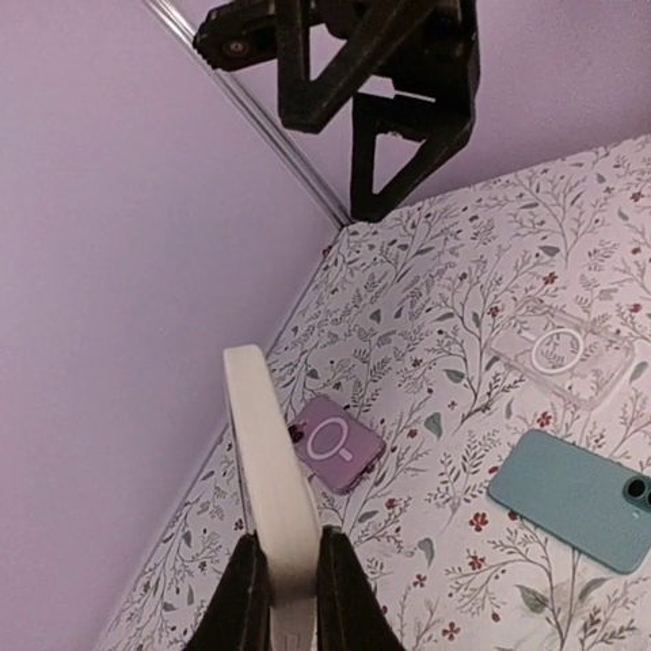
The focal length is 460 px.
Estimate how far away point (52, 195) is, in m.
0.580
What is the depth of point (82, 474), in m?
0.557
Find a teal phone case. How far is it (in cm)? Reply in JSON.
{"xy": [564, 488], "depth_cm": 29.3}
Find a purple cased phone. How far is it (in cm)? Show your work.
Position in the image: (337, 446)
Opposite edges: (310, 467), (353, 417)
Size in the image = sqrt((353 - 310)^2 + (467 - 417)^2) = 66 px
Physical size: about 7.3 cm
Depth = focal length * physical size / size in the image = 460 * 7.3 / 66 = 50.9 cm
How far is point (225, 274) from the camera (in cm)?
76.2
